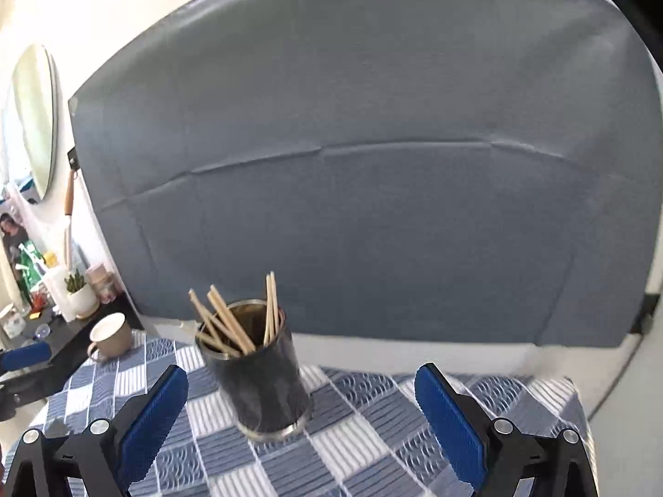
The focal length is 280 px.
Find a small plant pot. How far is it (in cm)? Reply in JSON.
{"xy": [85, 302], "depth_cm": 58.1}
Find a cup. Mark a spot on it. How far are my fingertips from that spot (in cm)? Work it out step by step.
Where the fingertips would meet: at (299, 365), depth ≈ 12.9 cm
Cup: at (264, 387), depth ≈ 29.1 cm
Ahead = object depth - fingertip depth = 29.1 - 12.9 = 16.2 cm
Right of the fingertips ≈ -3.7 cm
Down from the fingertips ≈ 7.2 cm
Straight-line distance = sqrt(ahead^2 + right^2 + down^2) = sqrt(16.2^2 + (-3.7)^2 + 7.2^2) = 18.1 cm
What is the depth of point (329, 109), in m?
0.289
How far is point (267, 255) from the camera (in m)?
0.436
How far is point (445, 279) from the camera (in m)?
0.354
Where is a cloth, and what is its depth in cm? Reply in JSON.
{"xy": [368, 483], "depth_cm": 26.4}
